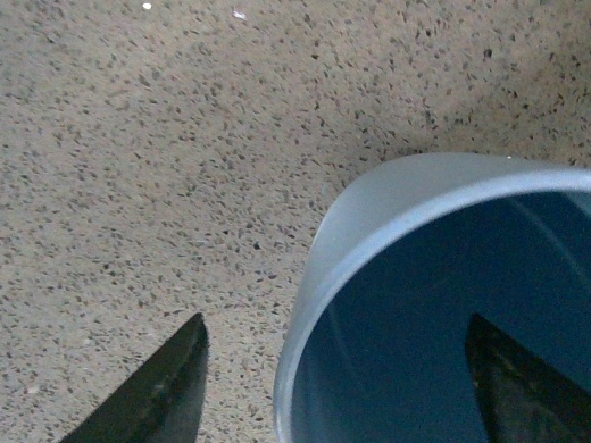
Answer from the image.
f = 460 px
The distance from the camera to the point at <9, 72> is eighteen centimetres.
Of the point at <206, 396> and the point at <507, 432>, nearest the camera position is the point at <507, 432>.
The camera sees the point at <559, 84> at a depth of sixteen centimetres.
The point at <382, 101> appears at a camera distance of sixteen centimetres.
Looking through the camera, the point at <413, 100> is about sixteen centimetres away.
